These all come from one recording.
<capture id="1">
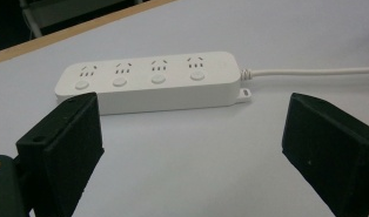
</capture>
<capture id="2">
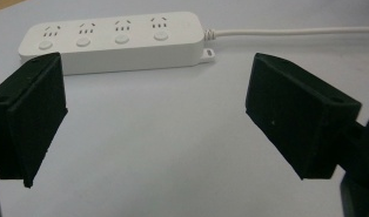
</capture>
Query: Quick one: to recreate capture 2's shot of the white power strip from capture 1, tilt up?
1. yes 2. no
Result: 2. no
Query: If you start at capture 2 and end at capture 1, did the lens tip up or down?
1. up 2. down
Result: 1. up
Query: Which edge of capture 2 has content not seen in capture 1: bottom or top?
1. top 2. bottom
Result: 2. bottom
